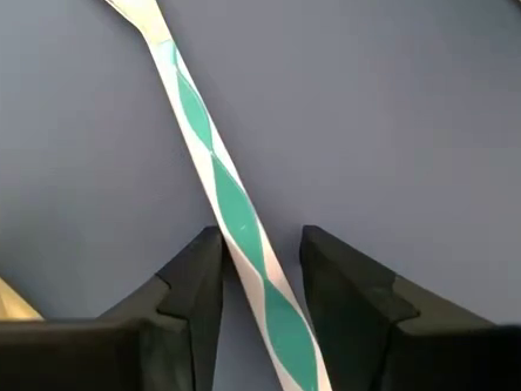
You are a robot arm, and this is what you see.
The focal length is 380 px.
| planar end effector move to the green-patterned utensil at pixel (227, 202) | 1.0 cm left and 1.6 cm up |
